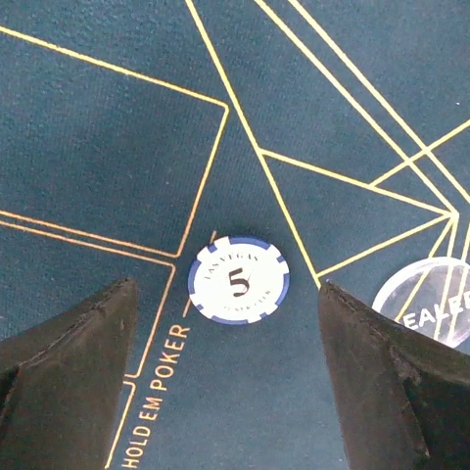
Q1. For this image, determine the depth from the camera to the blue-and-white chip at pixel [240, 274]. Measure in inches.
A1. 6.5

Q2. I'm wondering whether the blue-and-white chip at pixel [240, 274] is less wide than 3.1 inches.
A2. yes

